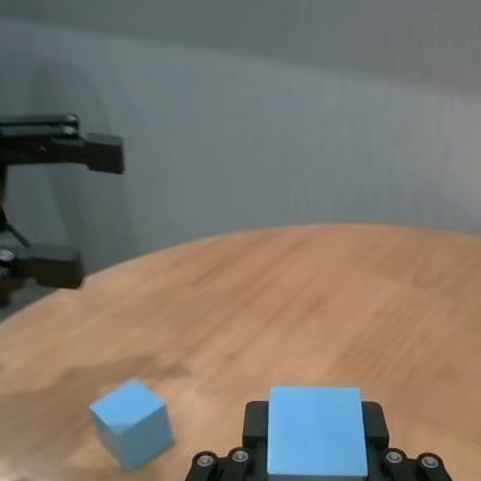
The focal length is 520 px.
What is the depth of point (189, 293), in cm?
42.3
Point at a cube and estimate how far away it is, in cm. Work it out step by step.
Pixel: (130, 417)
Opposite edges: (113, 390), (153, 456)
Size in pixels = sqrt((153 - 113)^2 + (456 - 390)^2) = 77 px
Real size: about 4.2 cm
Depth = focal length * real size / size in pixels = 520 * 4.2 / 77 = 28.4 cm
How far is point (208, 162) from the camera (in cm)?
83.5
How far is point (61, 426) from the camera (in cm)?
30.8
